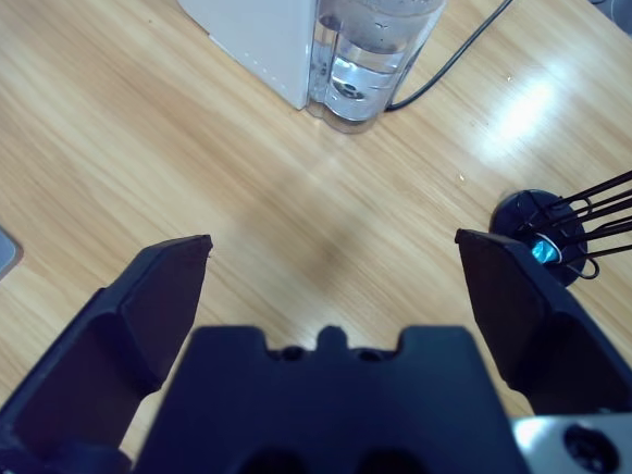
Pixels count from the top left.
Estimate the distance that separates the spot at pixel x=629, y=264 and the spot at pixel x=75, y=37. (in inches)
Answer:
25.3 in.
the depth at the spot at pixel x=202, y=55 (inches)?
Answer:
13.8 in.
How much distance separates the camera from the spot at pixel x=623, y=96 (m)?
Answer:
0.398 m.
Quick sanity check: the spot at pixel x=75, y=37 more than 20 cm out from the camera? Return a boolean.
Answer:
True
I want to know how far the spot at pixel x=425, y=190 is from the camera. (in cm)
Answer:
34.1 cm.
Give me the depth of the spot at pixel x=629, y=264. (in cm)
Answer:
34.3 cm.
